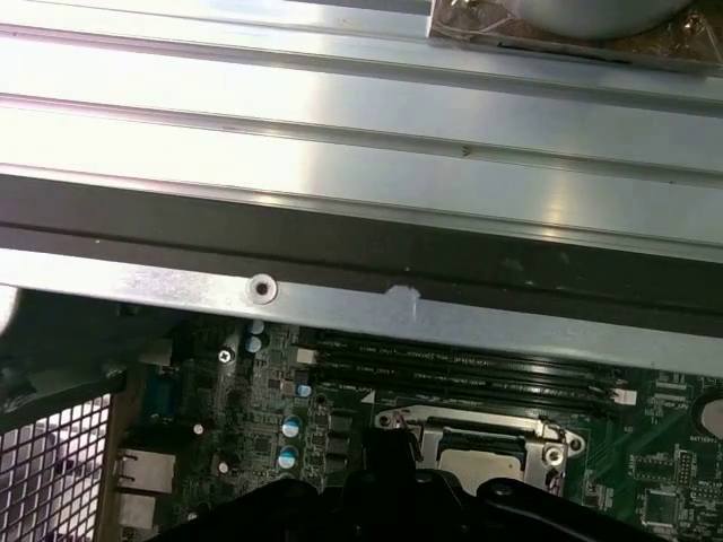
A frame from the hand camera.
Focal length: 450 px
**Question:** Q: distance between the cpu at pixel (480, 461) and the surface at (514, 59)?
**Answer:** 21.4 cm

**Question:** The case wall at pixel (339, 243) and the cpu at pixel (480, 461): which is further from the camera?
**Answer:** The cpu

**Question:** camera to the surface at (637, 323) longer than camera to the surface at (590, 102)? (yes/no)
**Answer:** No

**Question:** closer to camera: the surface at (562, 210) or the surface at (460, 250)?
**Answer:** The surface at (460, 250)

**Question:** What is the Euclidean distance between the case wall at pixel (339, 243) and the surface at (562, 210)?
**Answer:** 20.9 cm

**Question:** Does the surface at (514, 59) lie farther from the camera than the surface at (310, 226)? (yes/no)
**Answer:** Yes

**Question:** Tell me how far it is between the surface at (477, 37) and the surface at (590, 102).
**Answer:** 7.2 cm

